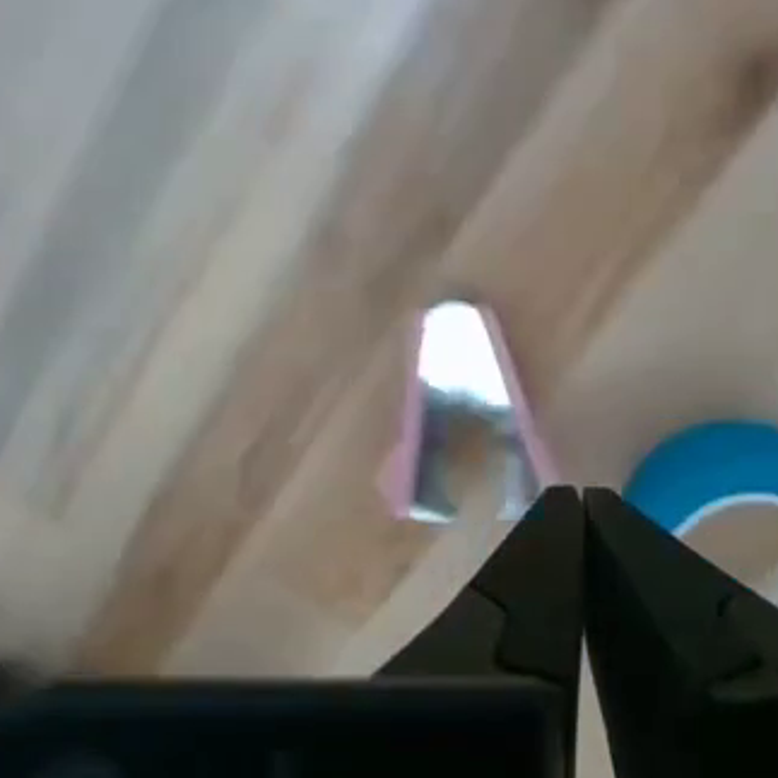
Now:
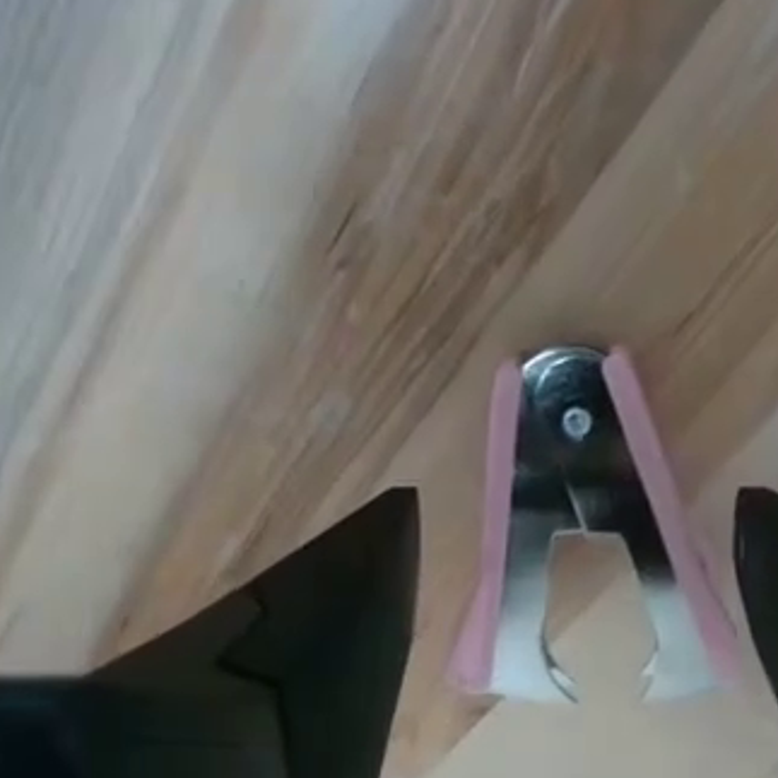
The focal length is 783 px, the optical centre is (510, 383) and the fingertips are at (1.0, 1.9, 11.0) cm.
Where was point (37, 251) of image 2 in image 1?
[139, 250]
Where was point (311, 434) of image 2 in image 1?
[305, 363]
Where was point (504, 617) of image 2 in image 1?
[421, 477]
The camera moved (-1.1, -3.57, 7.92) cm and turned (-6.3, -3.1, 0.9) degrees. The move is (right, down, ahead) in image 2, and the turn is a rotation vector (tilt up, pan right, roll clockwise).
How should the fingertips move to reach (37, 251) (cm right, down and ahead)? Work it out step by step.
Same point in image 1: (139, 250)
Lens distortion: small
With the camera's turn undone = (139, 250) rotated by (6.3, 3.1, -0.9) degrees = (179, 169)
Parallax in x = 179 − 37 = 142 px
Pixels from centre = 179 − 510 = -331 px
Depth = (focal length × move right − pixels from centre × move ahead) ÷ parallax = (783 × (-1.1) − (-331) × 7.92) ÷ 142 = (-861.3 − (-2621.52)) ÷ 142 = 1760.22 ÷ 142 = 12.4 cm
Right of the camera = (x − centre x) × depth ÷ focal length = (37 − 510) × 12.4 ÷ 783 = -7.5 cm
Down from the camera = (y − centre y) × depth ÷ focal length = (251 − 383) × 12.4 ÷ 783 = -2.1 cm
From the fingertips = (right, down, depth) − fingertips = (-7.5, -2.1, 12.4) − (1.0, 1.9, 11.0) = (-8.5, -4.0, 1.4) cm
Between the fingers? no
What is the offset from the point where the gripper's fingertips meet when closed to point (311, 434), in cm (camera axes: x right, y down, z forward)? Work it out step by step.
Same point in image 1: (305, 363)
Lens distortion: small
With the camera's turn undone = (305, 363) rotated by (6.3, 3.1, -0.9) degrees = (347, 280)
Parallax in y = 280 − 434 = -154 px
Pixels from centre = 280 − 383 = -103 px
Depth = (focal length × move down − pixels from centre × move ahead) ÷ parallax = (783 × (-3.57) − (-103) × 7.92) ÷ (-154) = (-2795.31 − (-815.76)) ÷ (-154) = -1979.55 ÷ (-154) = 12.9 cm
Right of the camera = (x − centre x) × depth ÷ focal length = (311 − 510) × 12.9 ÷ 783 = -3.3 cm
Down from the camera = (y − centre y) × depth ÷ focal length = (434 − 383) × 12.9 ÷ 783 = 0.8 cm
From the fingertips = (right, down, depth) − fingertips = (-3.3, 0.8, 12.9) − (1.0, 1.9, 11.0) = (-4.3, -1.1, 1.9) cm
Between the fingers? no
